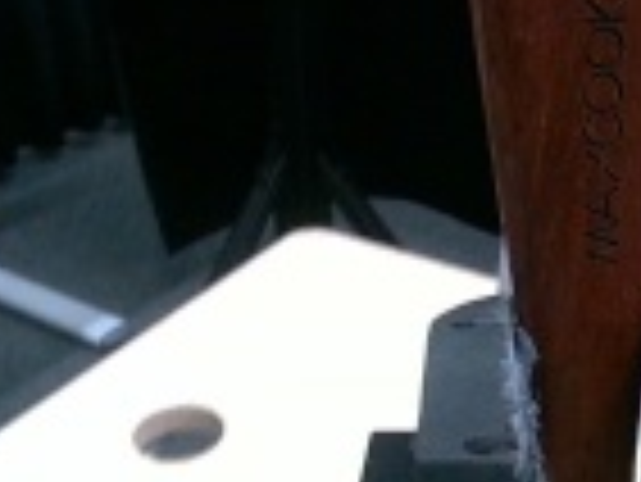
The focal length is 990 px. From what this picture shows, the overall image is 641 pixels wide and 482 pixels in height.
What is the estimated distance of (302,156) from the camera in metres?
1.636

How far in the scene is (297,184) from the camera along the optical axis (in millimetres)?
1652

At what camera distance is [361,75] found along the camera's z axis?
5.772ft

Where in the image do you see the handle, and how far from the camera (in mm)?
(593, 138), 88 mm

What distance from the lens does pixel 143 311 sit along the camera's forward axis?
193.7cm

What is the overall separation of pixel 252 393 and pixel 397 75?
1.183 metres

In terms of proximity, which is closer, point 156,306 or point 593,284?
point 593,284

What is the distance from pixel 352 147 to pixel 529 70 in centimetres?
177.2

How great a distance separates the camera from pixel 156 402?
59.7 centimetres

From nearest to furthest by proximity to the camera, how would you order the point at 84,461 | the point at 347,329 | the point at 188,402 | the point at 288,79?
the point at 84,461
the point at 188,402
the point at 347,329
the point at 288,79

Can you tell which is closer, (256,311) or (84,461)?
(84,461)

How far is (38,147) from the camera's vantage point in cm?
255.4

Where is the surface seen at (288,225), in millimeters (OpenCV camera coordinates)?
(-47, -25, 1705)

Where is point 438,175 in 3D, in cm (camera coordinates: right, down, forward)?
(21.2, -11.6, 174.9)

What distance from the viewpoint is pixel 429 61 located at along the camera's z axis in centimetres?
166.1

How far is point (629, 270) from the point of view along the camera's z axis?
0.305 ft

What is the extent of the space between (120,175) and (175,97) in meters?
0.838

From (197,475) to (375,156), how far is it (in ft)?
4.339
